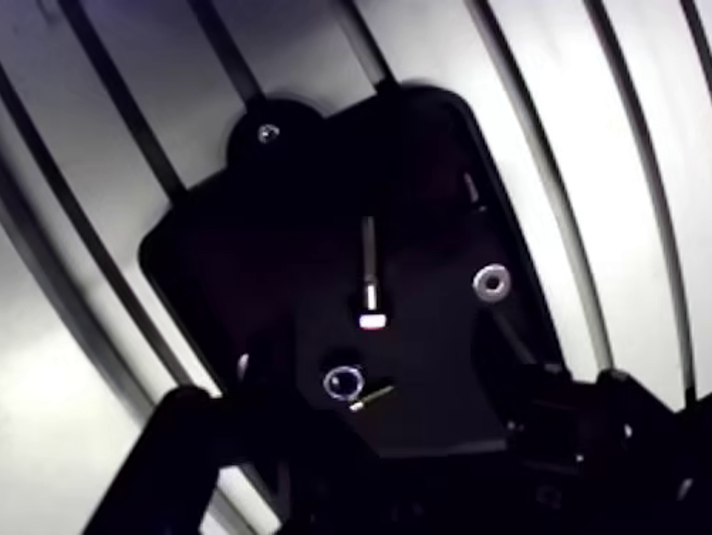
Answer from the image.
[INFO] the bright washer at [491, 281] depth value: 238 mm
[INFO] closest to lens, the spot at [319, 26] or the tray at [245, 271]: the spot at [319, 26]
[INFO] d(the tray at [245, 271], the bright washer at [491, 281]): 108 mm
